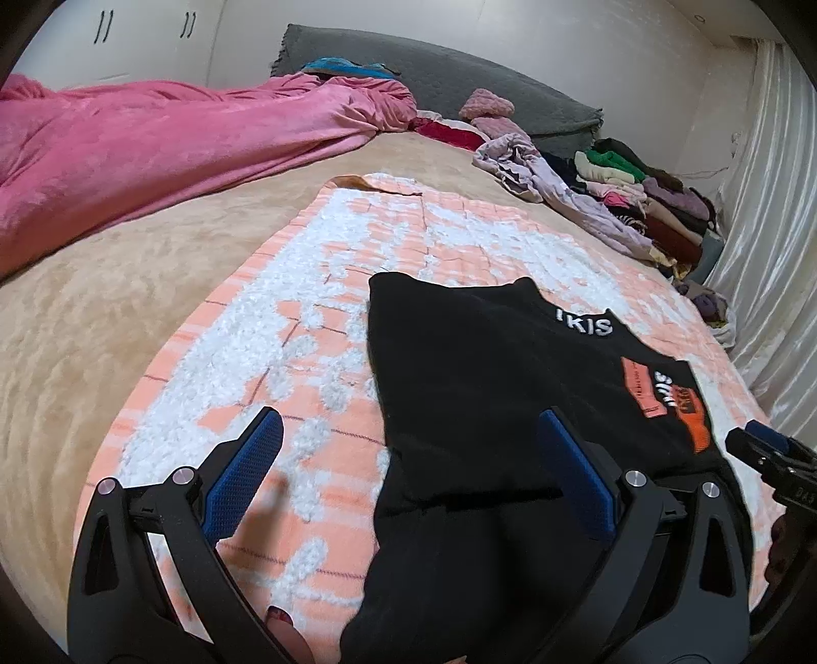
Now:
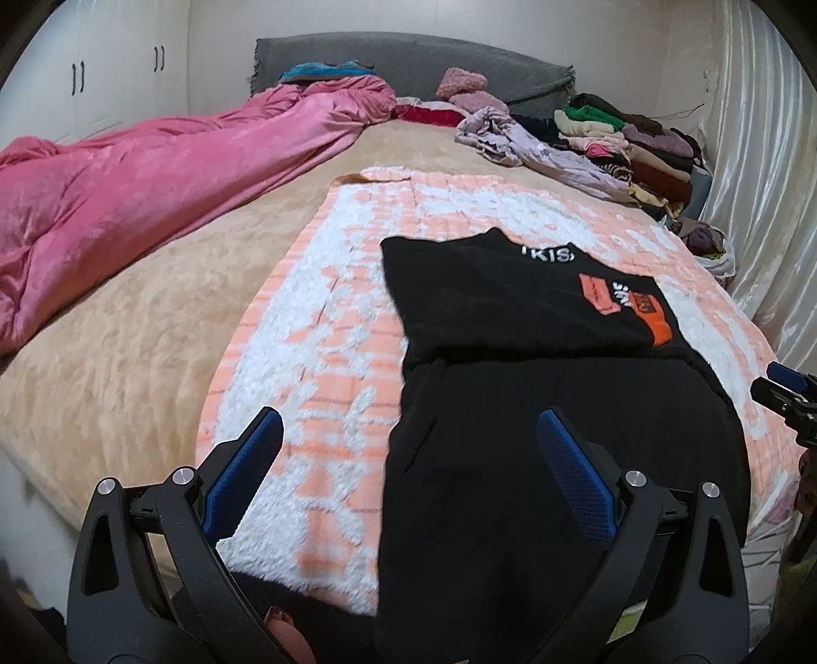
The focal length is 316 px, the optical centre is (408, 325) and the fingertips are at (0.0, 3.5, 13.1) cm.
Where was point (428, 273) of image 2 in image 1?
[435, 343]
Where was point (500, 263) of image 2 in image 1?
[537, 336]
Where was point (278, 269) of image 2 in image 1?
[220, 292]
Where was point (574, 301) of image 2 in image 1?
[618, 399]
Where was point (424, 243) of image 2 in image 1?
[435, 291]
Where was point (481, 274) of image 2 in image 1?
[513, 351]
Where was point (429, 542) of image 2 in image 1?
out of view
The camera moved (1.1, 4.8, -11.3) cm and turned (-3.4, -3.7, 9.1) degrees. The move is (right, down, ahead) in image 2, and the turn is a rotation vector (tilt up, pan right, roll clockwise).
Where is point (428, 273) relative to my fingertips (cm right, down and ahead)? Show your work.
Match in image 1: (435, 343)
Lens distortion: small
Without the rotation = (435, 343) rotated by (3.4, 3.7, -9.1) degrees = (457, 318)
Disparity in y = 318 - 273 = 45 px
Pixels from centre = 318 - 325 = -7 px
Depth = (focal length * move down - pixels from centre * move ahead) / disparity = (316 * 4.8 - (-7) * (-11.3)) / 45 = (1516.8 - 79.1) / 45 = 1437.7 / 45 = 31.9 cm
Right of the camera = (x - centre x) * depth / focal length = (428 - 408) * 31.9 / 316 = 2.0 cm
Down from the camera = (y - centre y) * depth / focal length = (273 - 325) * 31.9 / 316 = -5.2 cm
From the fingertips = (right, down, depth) - fingertips = (2.0, -5.2, 31.9) - (0.0, 3.5, 13.1) = (2.0, -8.7, 18.8) cm
Would the fingertips close on that exact spot? no
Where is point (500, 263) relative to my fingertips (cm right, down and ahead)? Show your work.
Match in image 1: (537, 336)
Lens distortion: small
Without the rotation = (537, 336) rotated by (3.4, 3.7, -9.1) degrees = (560, 295)
Disparity in x = 560 - 500 = 60 px
Pixels from centre = 560 - 408 = 152 px
Depth = (focal length * move right - pixels from centre * move ahead) / disparity = (316 * 1.1 - 152 * (-11.3)) / 60 = (347.6 - (-1717.6)) / 60 = 2065.2 / 60 = 34.4 cm
Right of the camera: about 10.5 cm
Down from the camera: about -7.0 cm
From the fingertips = (right, down, depth) - fingertips = (10.5, -7.0, 34.4) - (0.0, 3.5, 13.1) = (10.5, -10.5, 21.3) cm
Would the fingertips close on that exact spot? no
